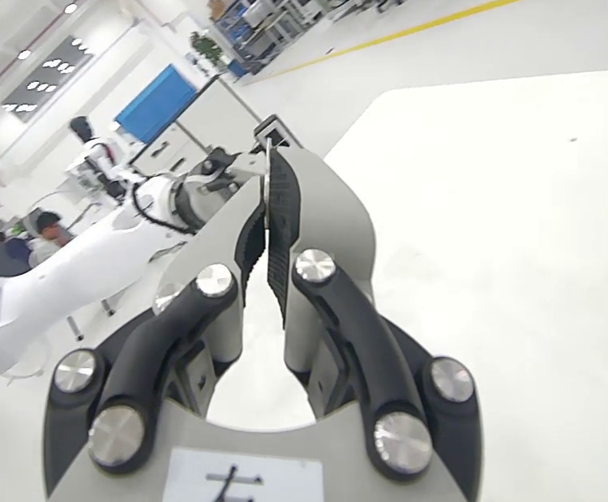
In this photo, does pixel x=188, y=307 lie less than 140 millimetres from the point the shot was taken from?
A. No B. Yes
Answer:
B. Yes
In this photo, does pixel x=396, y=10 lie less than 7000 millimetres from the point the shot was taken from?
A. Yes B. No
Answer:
A. Yes
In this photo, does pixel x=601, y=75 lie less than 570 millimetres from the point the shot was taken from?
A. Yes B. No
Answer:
A. Yes
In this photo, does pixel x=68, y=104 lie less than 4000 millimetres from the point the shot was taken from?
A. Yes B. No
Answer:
B. No
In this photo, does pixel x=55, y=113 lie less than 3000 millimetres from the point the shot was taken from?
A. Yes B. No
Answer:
B. No
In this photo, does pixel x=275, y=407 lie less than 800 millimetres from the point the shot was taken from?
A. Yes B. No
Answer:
A. Yes
